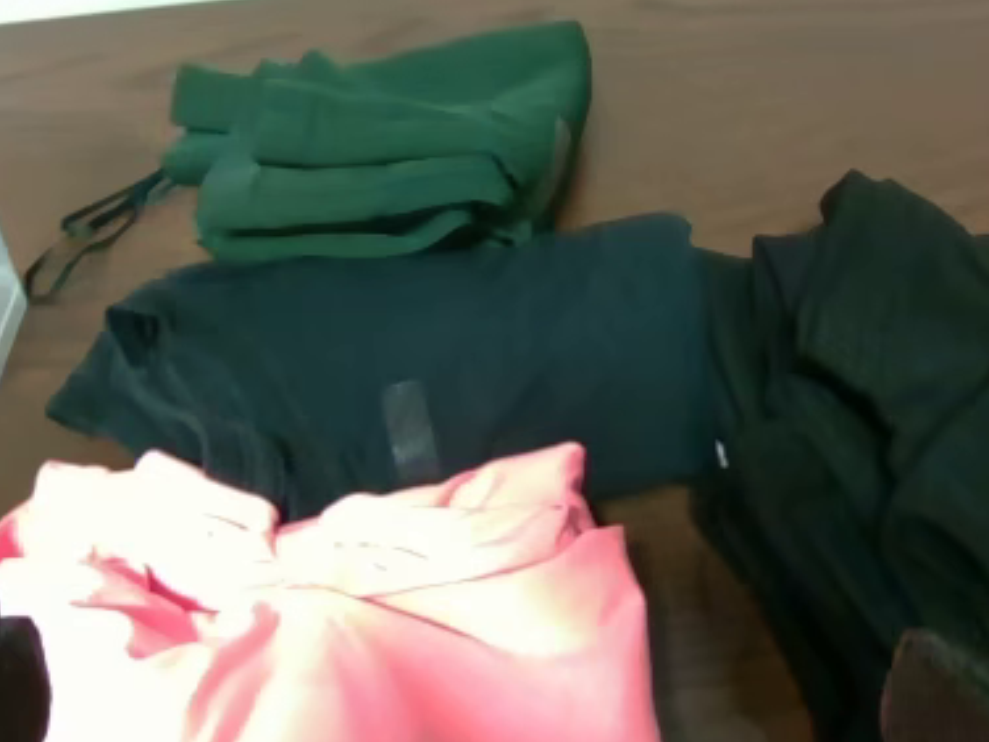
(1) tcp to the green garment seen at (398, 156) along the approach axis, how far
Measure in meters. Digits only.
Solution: 0.23
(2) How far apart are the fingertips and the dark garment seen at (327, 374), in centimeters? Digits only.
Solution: 18
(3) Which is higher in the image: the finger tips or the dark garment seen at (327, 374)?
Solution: the dark garment seen at (327, 374)
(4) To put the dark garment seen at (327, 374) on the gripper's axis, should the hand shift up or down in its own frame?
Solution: down
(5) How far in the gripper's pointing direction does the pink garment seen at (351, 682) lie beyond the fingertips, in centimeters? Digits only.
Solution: 7
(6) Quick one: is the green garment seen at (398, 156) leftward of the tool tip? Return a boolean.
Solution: true
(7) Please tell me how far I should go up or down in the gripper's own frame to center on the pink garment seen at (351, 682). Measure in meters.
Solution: down: 0.07
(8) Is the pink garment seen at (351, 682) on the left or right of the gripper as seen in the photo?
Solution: left
